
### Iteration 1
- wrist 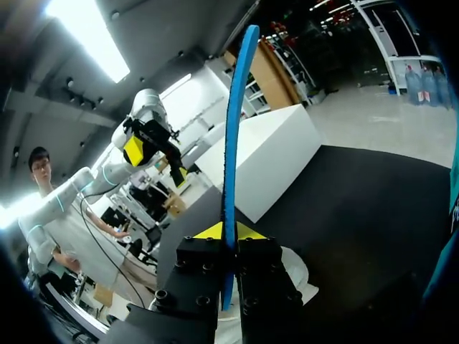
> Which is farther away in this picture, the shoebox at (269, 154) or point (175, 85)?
point (175, 85)
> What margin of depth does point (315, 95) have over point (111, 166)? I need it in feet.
6.8
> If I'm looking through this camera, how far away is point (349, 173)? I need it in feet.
0.9
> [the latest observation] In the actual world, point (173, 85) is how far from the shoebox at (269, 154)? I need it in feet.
15.6

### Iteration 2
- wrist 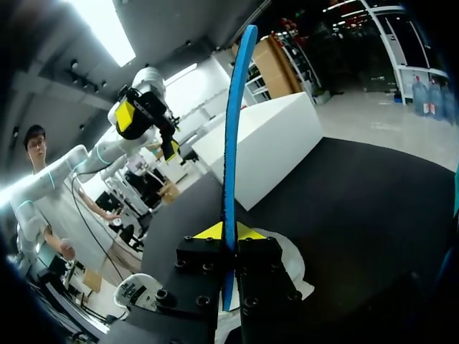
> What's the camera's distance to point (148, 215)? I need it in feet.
5.6

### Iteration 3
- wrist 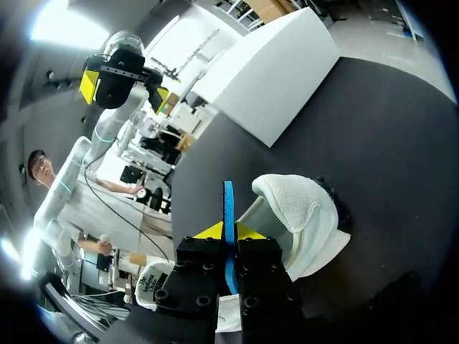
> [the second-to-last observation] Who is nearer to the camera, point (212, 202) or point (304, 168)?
point (304, 168)
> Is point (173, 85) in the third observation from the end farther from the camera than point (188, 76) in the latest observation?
yes
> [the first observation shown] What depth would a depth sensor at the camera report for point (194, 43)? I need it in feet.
11.2
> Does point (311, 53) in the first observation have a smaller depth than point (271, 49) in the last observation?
no
